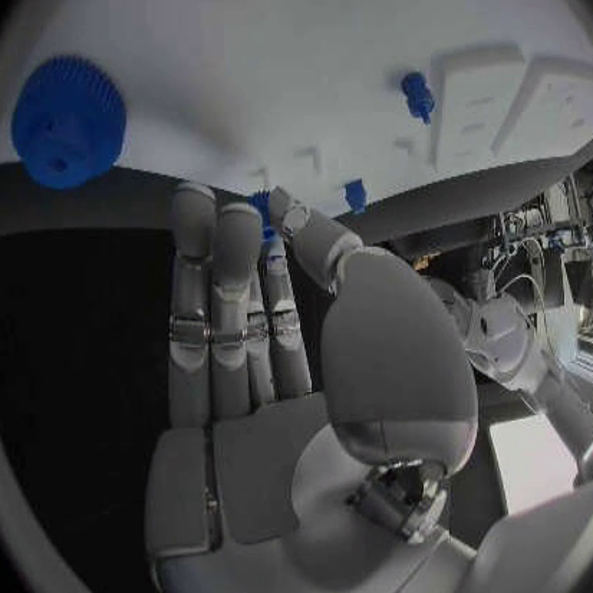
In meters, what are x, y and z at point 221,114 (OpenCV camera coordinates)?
(-0.039, -0.072, 0.076)

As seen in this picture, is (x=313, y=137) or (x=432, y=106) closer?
(x=432, y=106)

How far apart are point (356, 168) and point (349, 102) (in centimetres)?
7.1

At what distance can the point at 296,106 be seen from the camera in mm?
81

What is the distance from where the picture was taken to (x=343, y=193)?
0.641 ft

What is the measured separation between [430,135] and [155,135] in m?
0.178

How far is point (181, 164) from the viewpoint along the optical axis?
3.92 inches

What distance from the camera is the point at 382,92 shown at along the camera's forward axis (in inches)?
2.87

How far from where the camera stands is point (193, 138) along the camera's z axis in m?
0.084

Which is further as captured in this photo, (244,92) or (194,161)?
(194,161)

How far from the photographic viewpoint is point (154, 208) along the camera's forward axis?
0.149m

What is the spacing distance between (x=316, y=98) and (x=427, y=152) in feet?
0.375

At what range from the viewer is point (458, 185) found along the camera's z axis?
0.656 ft

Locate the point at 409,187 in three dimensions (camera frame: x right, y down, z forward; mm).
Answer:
(134, -104, 191)

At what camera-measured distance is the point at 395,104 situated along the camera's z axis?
7.9 cm

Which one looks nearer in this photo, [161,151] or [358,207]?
[161,151]
